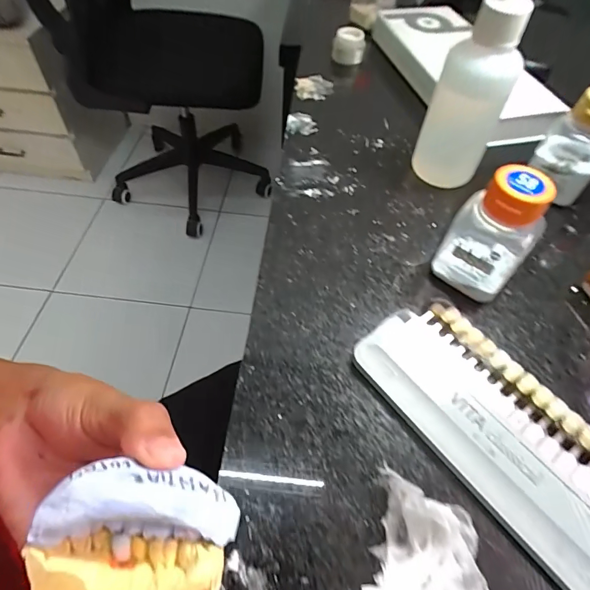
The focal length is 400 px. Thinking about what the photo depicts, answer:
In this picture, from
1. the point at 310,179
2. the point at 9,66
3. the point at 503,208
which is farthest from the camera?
the point at 9,66

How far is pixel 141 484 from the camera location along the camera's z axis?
0.141 metres

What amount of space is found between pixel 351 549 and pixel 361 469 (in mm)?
32

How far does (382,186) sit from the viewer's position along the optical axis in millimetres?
300

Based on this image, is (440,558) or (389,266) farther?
(389,266)

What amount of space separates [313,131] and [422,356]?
220 mm

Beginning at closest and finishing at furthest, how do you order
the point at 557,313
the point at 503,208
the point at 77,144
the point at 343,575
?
the point at 343,575 < the point at 503,208 < the point at 557,313 < the point at 77,144

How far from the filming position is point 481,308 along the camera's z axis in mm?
243

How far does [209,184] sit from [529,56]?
1.167 metres

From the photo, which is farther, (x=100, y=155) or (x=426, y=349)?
(x=100, y=155)

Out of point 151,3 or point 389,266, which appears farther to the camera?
point 151,3

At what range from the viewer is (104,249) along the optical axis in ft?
5.059

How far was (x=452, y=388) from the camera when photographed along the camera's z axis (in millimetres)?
206

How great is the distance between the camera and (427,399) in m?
0.200

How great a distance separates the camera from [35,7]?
84.1 centimetres

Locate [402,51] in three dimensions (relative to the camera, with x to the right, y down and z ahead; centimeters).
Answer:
(12.2, -27.8, 45.5)

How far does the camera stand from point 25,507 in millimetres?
186

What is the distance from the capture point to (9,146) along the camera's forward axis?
1.352m

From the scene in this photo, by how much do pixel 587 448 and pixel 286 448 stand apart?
0.143m

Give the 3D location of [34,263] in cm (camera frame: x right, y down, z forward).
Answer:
(-102.5, -12.4, 156.4)

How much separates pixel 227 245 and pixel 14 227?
834 mm

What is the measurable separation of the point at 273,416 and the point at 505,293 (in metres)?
0.162

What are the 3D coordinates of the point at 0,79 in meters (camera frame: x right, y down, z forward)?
(-0.886, -0.650, 1.199)
